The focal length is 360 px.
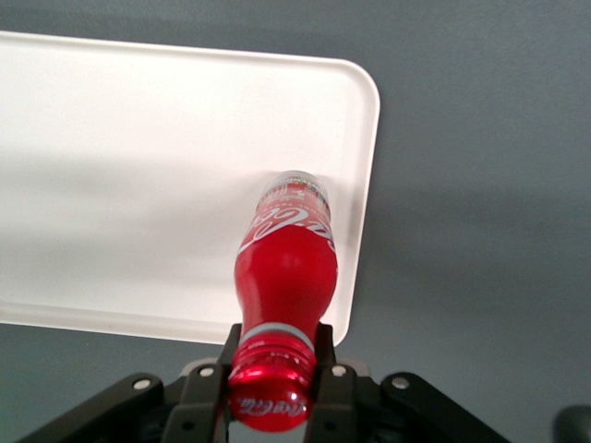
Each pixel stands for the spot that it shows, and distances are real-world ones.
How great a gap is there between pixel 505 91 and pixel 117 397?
1.046 ft

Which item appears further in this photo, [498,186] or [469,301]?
[469,301]

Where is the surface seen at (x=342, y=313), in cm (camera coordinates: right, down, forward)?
(4.1, 8.9, 34.4)

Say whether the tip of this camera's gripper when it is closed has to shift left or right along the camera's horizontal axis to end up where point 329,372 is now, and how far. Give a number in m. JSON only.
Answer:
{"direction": "right", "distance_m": 0.019}

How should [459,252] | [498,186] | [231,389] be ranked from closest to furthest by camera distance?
[231,389] → [498,186] → [459,252]

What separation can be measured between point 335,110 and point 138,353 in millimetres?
319

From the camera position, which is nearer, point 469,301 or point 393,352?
point 469,301

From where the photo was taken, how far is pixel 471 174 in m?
0.302

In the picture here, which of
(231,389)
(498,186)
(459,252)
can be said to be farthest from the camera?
(459,252)

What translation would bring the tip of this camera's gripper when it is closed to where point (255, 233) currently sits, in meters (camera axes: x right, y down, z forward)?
(-0.012, -0.047, 0.021)

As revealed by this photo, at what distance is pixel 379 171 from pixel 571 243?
0.190 meters

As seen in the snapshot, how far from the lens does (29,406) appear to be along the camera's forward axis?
0.407 meters

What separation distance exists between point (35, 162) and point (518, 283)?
45.4 centimetres

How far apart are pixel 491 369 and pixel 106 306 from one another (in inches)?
15.85

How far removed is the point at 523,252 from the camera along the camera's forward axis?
0.324m

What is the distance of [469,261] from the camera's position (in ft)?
1.080

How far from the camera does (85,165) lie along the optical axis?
308 mm

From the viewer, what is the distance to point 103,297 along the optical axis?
35.3cm

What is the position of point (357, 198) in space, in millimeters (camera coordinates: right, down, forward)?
(50, -20, 308)

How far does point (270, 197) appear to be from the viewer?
22.9 centimetres

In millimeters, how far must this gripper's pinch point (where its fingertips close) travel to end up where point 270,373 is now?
50

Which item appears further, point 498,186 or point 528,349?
point 528,349

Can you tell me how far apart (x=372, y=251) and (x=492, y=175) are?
0.121 meters

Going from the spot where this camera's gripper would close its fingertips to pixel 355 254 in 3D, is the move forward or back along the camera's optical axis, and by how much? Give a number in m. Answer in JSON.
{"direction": "forward", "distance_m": 0.165}

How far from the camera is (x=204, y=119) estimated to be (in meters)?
0.292

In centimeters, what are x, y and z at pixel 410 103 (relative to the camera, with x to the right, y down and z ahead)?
(8.9, -9.5, 28.5)

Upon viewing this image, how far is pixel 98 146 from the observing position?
0.302 m
